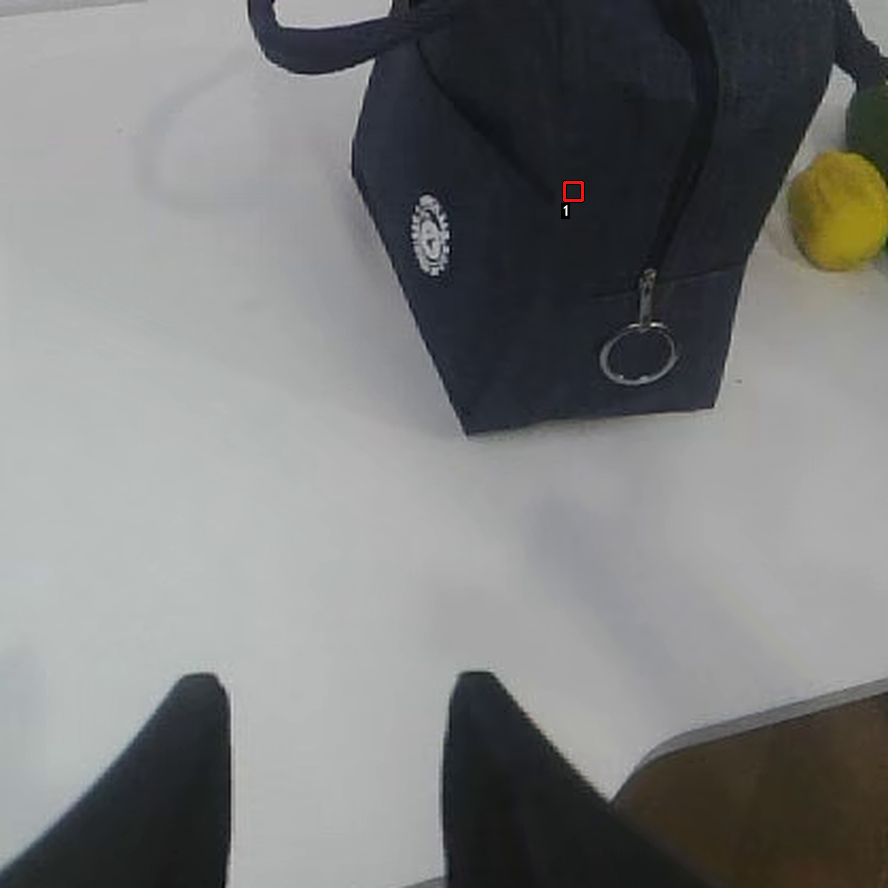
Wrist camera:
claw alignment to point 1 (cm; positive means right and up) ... [8, 4]
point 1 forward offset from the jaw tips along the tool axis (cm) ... 26
